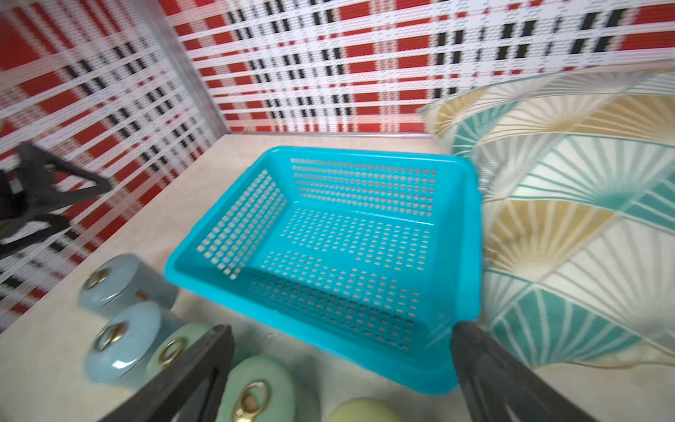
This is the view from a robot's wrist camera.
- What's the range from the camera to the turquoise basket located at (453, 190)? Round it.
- The depth is 33 centimeters.
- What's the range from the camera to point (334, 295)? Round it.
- The depth is 35 centimeters.
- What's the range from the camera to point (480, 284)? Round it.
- The depth is 21 centimeters.
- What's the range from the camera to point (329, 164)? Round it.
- The depth is 40 centimeters.
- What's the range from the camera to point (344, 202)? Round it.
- The depth is 45 centimeters.
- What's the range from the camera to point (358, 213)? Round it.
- The depth is 44 centimeters.
